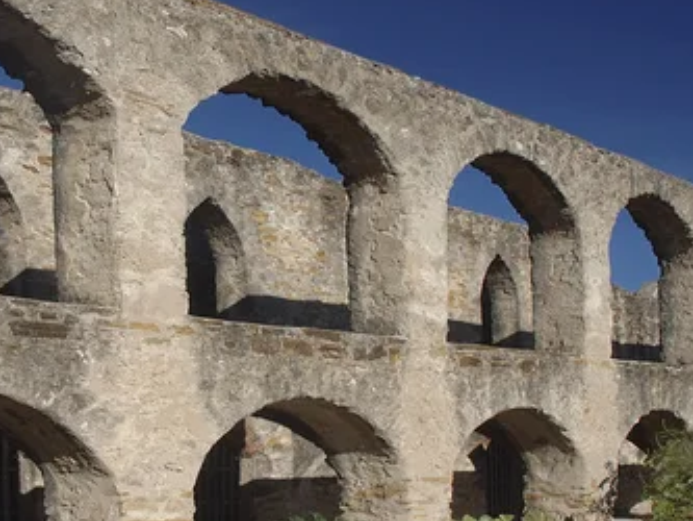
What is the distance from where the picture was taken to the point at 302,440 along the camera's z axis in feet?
54.8

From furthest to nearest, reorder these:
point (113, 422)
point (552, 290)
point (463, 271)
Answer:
point (463, 271) > point (552, 290) > point (113, 422)

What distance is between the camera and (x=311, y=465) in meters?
16.7

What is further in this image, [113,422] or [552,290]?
[552,290]

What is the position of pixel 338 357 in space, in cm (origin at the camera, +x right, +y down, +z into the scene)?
(-8, 89, 1228)

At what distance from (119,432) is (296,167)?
806 cm

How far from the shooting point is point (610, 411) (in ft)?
51.5

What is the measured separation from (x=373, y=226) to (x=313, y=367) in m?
2.05

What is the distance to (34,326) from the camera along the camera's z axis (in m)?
9.87

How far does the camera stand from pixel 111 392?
10.4 metres

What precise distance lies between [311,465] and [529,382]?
3479 mm

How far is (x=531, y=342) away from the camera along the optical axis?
22156 millimetres

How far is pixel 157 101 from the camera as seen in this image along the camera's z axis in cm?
1109

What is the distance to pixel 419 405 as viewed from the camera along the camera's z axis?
43.0 feet

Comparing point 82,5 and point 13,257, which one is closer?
point 82,5

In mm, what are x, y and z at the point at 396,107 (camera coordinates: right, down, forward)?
(497, -1521, 13328)

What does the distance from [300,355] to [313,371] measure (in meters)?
0.22

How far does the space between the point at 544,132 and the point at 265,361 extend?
5.21 metres

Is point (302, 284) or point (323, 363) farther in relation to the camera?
point (302, 284)

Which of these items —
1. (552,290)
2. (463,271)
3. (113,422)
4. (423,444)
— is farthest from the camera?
(463,271)

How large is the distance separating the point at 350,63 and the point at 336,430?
3.54 meters

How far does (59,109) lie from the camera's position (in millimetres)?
10961

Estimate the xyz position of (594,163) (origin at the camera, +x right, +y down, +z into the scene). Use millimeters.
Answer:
(2948, -1152, 15957)
